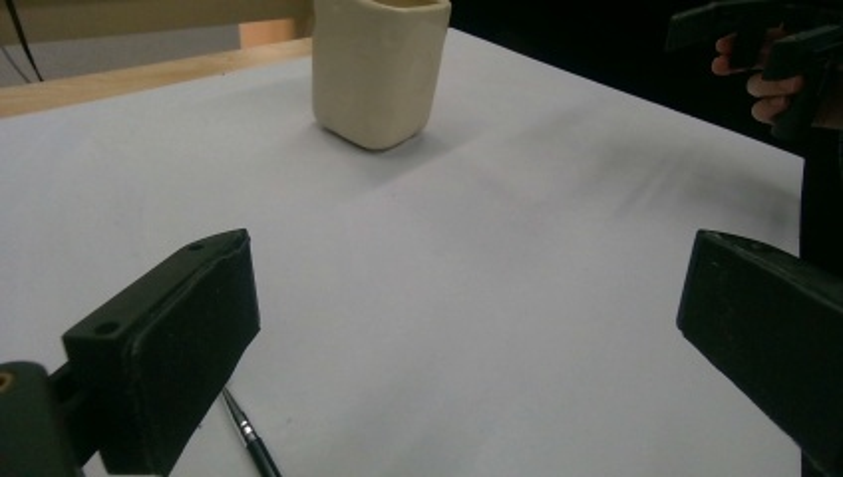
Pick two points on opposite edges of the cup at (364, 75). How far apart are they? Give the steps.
Actual span ≈ 9.7 cm
Edges: (313, 75), (438, 75)
Span in the image = 438 − 313 = 125 px
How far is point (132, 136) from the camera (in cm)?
30.7
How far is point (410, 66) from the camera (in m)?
0.308
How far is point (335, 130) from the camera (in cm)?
34.7
